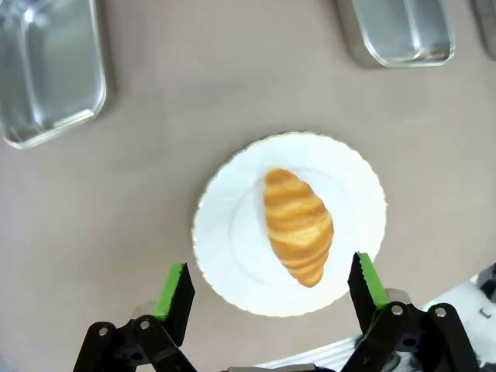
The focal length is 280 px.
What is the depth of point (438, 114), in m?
0.30
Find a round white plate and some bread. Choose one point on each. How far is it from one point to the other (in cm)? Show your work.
Round white plate: pixel (238, 263), depth ≈ 30.7 cm
Bread: pixel (300, 228), depth ≈ 26.9 cm
Gap in the image plane ≈ 7.7 cm
Depth gap = 30.7 - 26.9 = 3.8 cm
Straight-line distance = √(gap in the image plane² + depth gap²) = √(7.7² + 3.8²) = 8.6 cm
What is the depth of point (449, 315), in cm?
7.7
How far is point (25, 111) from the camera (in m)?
0.23
